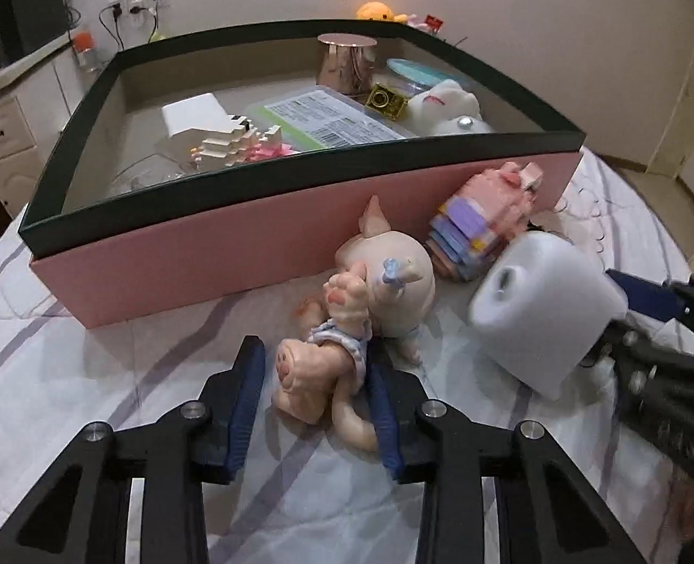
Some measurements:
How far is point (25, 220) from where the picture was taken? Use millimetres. 73 millimetres
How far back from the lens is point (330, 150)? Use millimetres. 99 millimetres
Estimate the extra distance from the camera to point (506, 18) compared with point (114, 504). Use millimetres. 978 millimetres
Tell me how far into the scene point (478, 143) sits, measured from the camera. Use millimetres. 119 millimetres
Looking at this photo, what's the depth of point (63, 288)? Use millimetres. 89 millimetres
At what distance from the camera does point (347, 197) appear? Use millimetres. 112 millimetres
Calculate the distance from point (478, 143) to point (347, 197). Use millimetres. 60 millimetres
